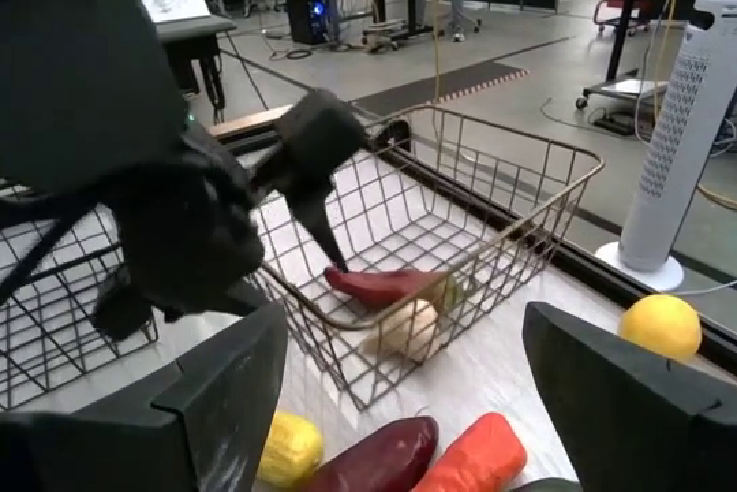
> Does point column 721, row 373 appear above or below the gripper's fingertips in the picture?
Below.
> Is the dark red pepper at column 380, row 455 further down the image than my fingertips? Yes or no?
Yes.
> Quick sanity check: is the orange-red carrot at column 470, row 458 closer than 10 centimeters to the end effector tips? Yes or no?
No.
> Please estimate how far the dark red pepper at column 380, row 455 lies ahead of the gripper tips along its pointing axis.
12.1 centimeters.
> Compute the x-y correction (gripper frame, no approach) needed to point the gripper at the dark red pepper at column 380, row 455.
0.1 centimeters to the left and 16.6 centimeters down.
